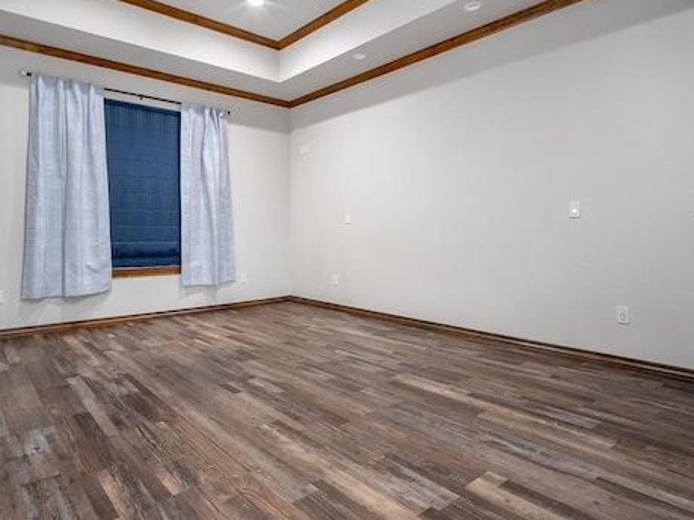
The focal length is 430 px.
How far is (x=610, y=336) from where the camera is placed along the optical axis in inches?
130

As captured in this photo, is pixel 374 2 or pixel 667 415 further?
pixel 374 2

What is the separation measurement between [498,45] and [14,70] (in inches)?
171

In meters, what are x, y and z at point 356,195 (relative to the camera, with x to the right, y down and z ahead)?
(0.09, -0.77, 5.11)

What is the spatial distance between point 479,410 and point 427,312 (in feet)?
6.81

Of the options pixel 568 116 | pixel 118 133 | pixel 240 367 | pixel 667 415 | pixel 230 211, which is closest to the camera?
pixel 667 415

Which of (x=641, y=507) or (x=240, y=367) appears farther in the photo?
(x=240, y=367)

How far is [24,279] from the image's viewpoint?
3630mm

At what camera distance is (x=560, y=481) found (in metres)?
1.69

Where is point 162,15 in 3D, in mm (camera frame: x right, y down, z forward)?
(-1815, -2382, 4008)

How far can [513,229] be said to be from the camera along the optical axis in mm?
3791

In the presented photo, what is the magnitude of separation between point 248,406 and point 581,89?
3.30 m

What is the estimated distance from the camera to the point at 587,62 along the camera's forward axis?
3.39 m

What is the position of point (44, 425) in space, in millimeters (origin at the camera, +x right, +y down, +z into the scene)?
(-1475, 809, 1909)

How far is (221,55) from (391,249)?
2790 millimetres

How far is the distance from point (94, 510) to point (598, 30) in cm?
416

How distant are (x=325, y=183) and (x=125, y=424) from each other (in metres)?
4.02

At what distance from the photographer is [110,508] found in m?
1.34

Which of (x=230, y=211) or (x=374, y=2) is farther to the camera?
(x=230, y=211)

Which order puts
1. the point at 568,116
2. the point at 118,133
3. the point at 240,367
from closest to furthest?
1. the point at 240,367
2. the point at 568,116
3. the point at 118,133

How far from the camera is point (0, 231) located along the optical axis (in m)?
3.55

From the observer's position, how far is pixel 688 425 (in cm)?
225

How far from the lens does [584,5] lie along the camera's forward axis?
133 inches
